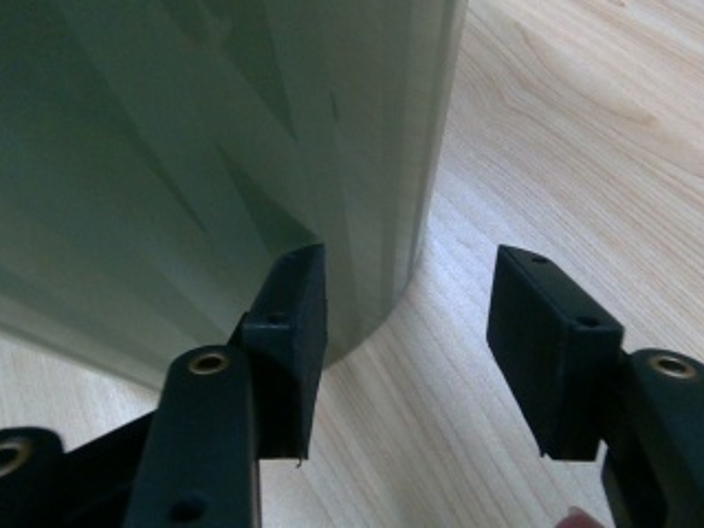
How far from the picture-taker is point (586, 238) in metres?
0.194

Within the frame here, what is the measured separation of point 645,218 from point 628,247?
0.056 feet

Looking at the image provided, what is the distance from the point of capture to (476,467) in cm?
15.5

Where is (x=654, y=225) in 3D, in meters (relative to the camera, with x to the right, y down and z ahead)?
(0.125, -0.016, 0.193)

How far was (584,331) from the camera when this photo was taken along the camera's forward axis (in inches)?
2.85

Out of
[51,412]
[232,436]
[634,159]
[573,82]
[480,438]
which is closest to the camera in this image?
[232,436]

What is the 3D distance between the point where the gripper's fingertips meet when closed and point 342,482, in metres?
0.082

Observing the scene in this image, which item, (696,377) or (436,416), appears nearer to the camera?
(696,377)

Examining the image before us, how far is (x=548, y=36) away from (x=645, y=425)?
260 mm

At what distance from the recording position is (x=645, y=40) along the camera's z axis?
25.2cm

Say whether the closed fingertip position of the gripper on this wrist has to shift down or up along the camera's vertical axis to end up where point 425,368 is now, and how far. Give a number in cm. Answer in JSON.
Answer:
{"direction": "down", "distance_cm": 3.2}

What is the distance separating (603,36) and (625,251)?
141 millimetres

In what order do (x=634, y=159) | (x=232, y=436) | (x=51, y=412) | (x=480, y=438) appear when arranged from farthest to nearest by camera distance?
(x=634, y=159), (x=51, y=412), (x=480, y=438), (x=232, y=436)

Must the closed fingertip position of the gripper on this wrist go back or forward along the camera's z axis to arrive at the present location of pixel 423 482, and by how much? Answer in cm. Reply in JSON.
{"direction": "forward", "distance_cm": 4.3}

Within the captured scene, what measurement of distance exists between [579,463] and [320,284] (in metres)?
0.112

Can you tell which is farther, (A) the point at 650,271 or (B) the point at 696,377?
(A) the point at 650,271

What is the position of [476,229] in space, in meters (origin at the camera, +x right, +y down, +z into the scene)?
(0.053, -0.015, 0.202)

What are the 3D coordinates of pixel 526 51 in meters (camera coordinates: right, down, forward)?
(0.096, -0.116, 0.258)

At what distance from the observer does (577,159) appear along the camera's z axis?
0.708ft

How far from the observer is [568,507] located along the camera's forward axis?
5.76 inches

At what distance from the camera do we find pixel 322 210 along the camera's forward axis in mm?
96

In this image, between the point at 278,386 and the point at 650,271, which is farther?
the point at 650,271

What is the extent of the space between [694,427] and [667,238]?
0.533ft

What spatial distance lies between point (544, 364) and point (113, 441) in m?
0.068

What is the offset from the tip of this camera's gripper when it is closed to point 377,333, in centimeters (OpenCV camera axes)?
(-0.1, 2.0, 7.2)

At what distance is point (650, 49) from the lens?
0.812 ft

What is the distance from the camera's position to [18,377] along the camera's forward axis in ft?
0.631
